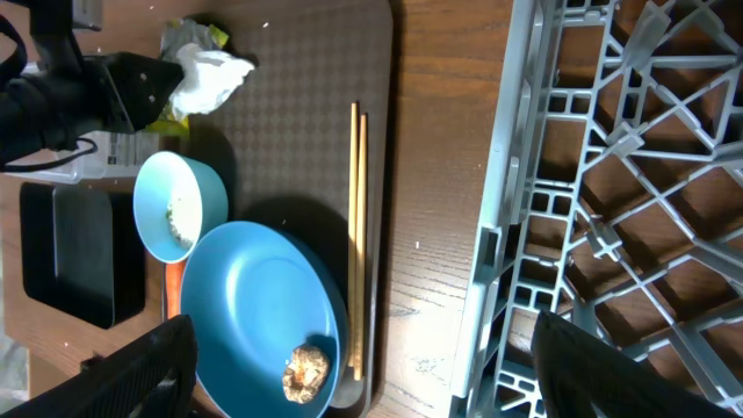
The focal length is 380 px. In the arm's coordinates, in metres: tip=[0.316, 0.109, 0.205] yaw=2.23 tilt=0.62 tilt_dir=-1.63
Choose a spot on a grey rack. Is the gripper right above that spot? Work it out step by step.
Grey rack: pixel (496, 272)
Going straight down, the gripper lands at: (474, 267)
Offset right in the image ≈ 0.007 m
Offset up in the image ≈ -0.006 m
Image right, in the arm's axes = (cos(yaw), sin(yaw)) = (cos(2.23), sin(2.23)) = (-0.612, 0.790)
Image up, in the arm's axes = (-sin(yaw), cos(yaw)) = (-0.790, -0.612)
Move = offset right × image right + offset up × image up = 0.007 × (-0.612, 0.790) + (-0.006) × (-0.790, -0.612) = (0.000, 0.009) m
Target = tip + move = (0.316, 0.109) + (0.000, 0.009) = (0.316, 0.118) m
Distance to move = √(0.000² + 0.009²) = 0.009 m
Lined up (within 0.02 m)? 0.009 < 0.02, so yes
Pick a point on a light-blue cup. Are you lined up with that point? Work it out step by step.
Light-blue cup: pixel (168, 172)
Going straight down, the gripper lands at: (474, 267)
Offset right in the image ≈ -0.356 m
Offset up in the image ≈ 0.061 m
Image right, in the arm's axes = (cos(yaw), sin(yaw)) = (cos(2.23), sin(2.23)) = (-0.612, 0.790)
Image up, in the arm's axes = (-sin(yaw), cos(yaw)) = (-0.790, -0.612)
Move = offset right × image right + offset up × image up = -0.356 × (-0.612, 0.790) + 0.061 × (-0.790, -0.612) = (0.170, -0.319) m
Target = tip + move = (0.316, 0.109) + (0.170, -0.319) = (0.486, -0.210) m
Distance to move = √(0.170² + (-0.319)²) = 0.361 m
Lined up (within 0.02 m)? 0.361 ≥ 0.02, so no
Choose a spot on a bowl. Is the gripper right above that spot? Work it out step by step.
Bowl: pixel (261, 302)
Going straight down, the gripper lands at: (474, 267)
Offset right in the image ≈ -0.243 m
Offset up in the image ≈ -0.077 m
Image right, in the arm's axes = (cos(yaw), sin(yaw)) = (cos(2.23), sin(2.23)) = (-0.612, 0.790)
Image up, in the arm's axes = (-sin(yaw), cos(yaw)) = (-0.790, -0.612)
Move = offset right × image right + offset up × image up = -0.243 × (-0.612, 0.790) + (-0.077) × (-0.790, -0.612) = (0.210, -0.145) m
Target = tip + move = (0.316, 0.109) + (0.210, -0.145) = (0.526, -0.036) m
Distance to move = √(0.210² + (-0.145)²) = 0.255 m
Lined up (within 0.02 m)? 0.255 ≥ 0.02, so no
